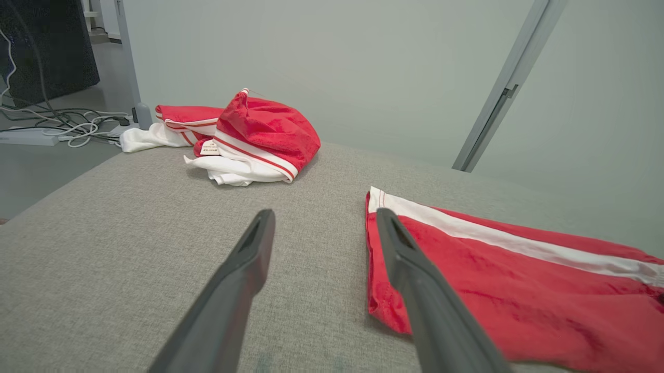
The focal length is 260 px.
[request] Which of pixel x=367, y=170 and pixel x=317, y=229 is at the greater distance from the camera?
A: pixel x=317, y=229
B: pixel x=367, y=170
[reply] B
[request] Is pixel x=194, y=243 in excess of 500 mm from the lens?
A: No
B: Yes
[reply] A
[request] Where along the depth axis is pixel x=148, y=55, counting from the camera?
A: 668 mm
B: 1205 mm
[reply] A
